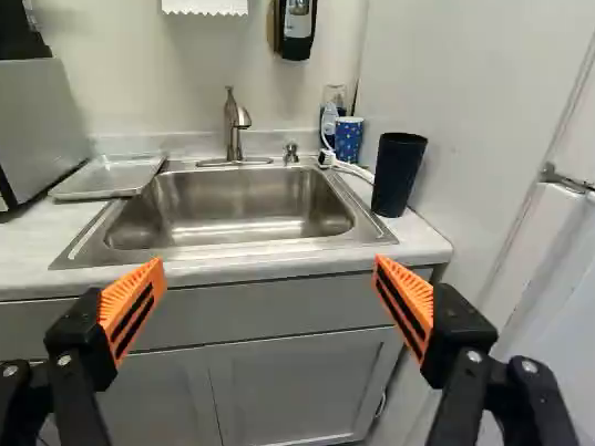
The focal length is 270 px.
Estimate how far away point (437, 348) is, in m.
0.11
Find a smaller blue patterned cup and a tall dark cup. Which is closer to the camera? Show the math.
Smaller blue patterned cup: at (348, 135), depth ≈ 82.5 cm
Tall dark cup: at (400, 174), depth ≈ 53.5 cm
Compare the depths: 53.5 < 82.5
Closer to the camera: tall dark cup
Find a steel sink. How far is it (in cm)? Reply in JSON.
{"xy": [245, 215], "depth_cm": 91.8}
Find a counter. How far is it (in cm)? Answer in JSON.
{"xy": [2, 258], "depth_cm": 47.6}
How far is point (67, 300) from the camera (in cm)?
44.6
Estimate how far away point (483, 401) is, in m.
0.09
